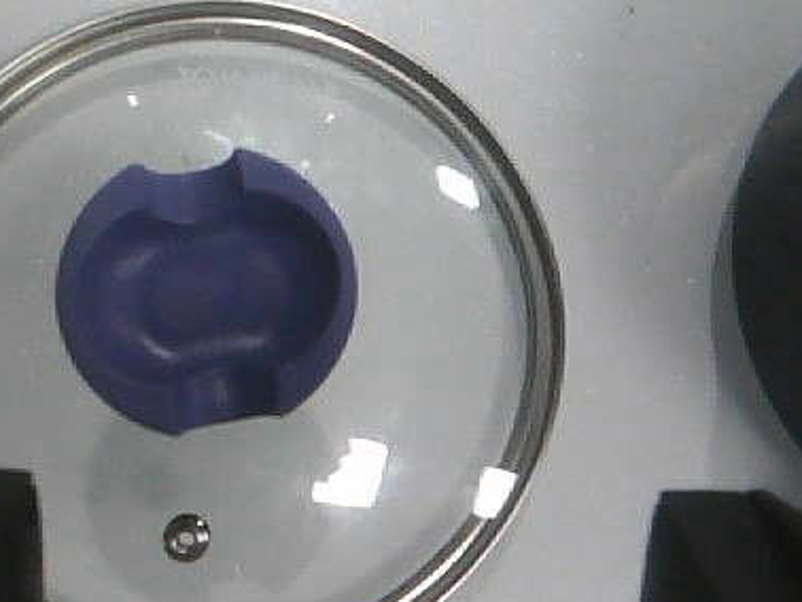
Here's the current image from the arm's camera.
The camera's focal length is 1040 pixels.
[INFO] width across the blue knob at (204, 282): 6.2cm
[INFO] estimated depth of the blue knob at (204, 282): 22.2cm
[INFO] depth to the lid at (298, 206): 21.9cm
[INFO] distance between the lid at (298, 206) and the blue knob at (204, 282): 2.6cm
